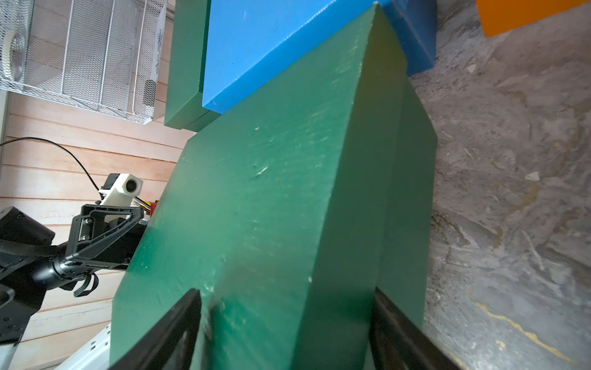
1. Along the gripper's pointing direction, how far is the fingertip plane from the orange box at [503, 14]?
4.2 inches
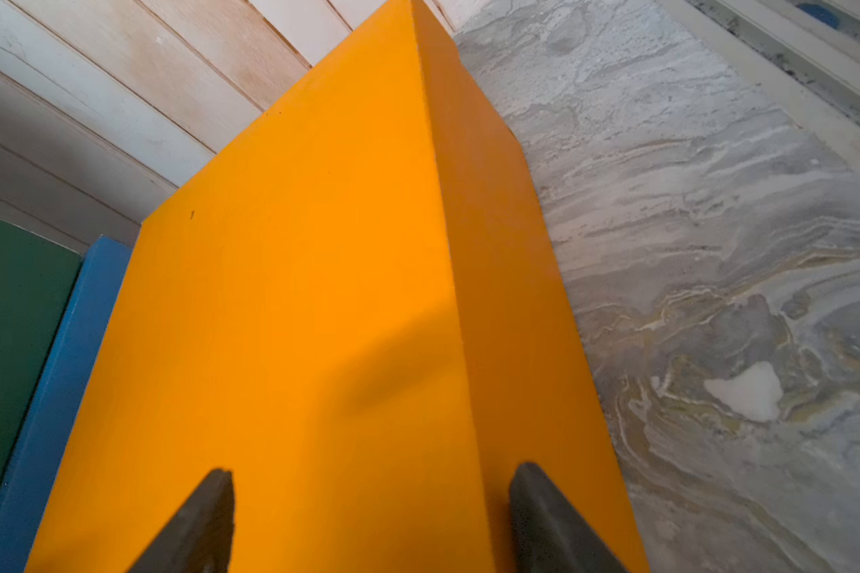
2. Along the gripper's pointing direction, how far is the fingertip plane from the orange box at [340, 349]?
1.9 inches
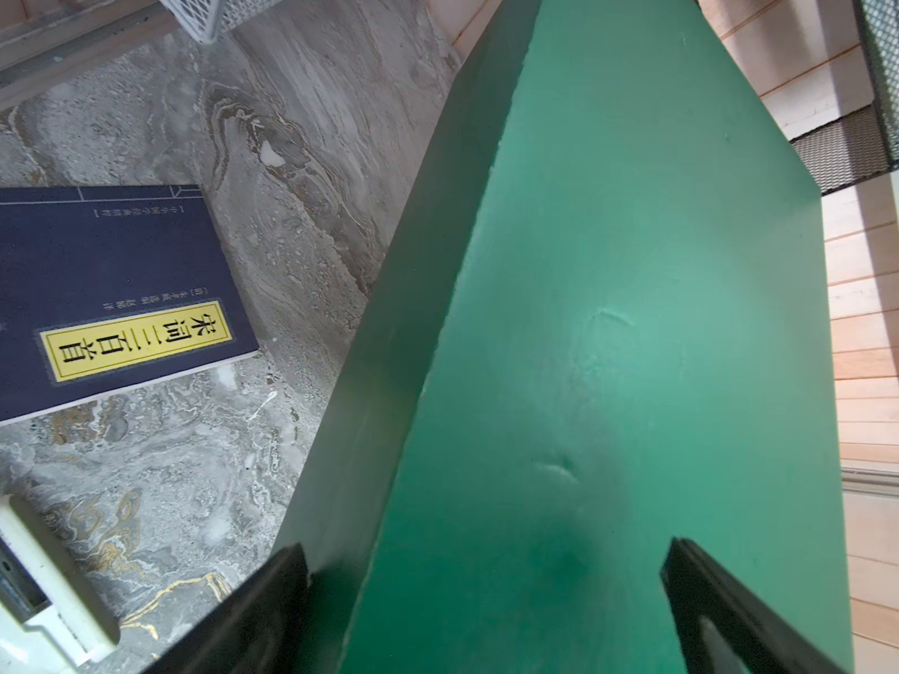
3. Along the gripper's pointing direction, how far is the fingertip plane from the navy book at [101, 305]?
6.7 inches
